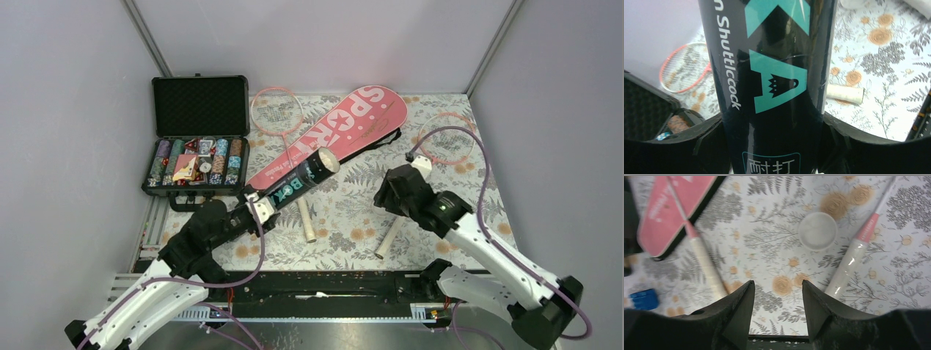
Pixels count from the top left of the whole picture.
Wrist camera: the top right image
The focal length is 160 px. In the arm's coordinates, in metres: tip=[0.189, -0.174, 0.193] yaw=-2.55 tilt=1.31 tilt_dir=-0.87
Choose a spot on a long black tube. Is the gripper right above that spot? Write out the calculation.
Long black tube: at (769, 54)
Going straight down, the gripper lands at: (775, 108)
Error right in the image ≈ 0.036 m (as if seen from straight overhead; perspective puts the point's pixel left of the landing spot)
Error up in the image ≈ -0.007 m (as if seen from straight overhead; perspective puts the point's pixel above the landing spot)
Image right, in the arm's axes = (cos(yaw), sin(yaw)) = (cos(-2.55), sin(-2.55)) = (-0.830, -0.558)
Image up, in the arm's axes = (-sin(yaw), cos(yaw)) = (0.558, -0.830)
Move = error right · image right + error up · image up = 0.036 · (-0.830, -0.558) + (-0.007) · (0.558, -0.830) = (-0.034, -0.014) m
Target = tip + move = (0.189, -0.174) + (-0.034, -0.014) = (0.155, -0.188) m
Distance to move = √((-0.034)² + (-0.014)²) = 0.037 m
Lined up (within 0.02 m)? 0.037 ≥ 0.02, so no
